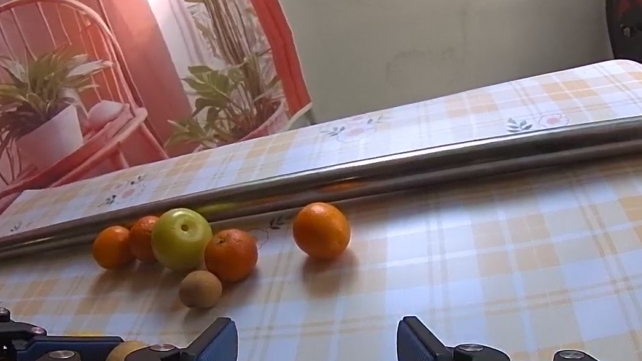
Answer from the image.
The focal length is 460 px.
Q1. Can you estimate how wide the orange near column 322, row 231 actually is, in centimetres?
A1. 3.8 cm

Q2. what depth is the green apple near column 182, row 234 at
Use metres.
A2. 0.324 m

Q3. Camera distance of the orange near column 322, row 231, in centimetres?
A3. 29.2 cm

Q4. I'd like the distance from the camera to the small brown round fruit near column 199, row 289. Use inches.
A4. 11.7 in

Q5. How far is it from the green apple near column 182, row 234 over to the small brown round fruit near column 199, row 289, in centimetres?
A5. 5.0 cm

